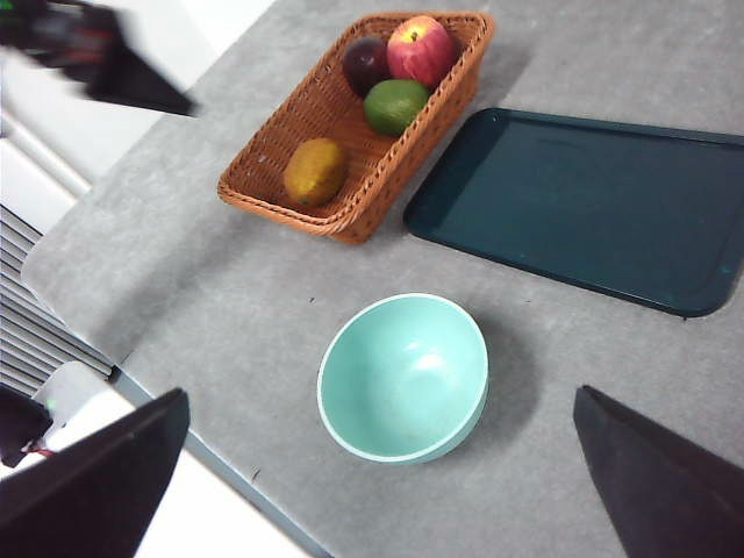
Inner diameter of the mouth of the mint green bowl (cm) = 11.4
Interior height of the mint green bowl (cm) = 5.2
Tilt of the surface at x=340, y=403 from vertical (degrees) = 21
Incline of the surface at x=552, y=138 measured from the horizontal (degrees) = 0
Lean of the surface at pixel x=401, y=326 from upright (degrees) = 27
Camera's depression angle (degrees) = 49
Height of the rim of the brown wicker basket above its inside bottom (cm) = 5.7
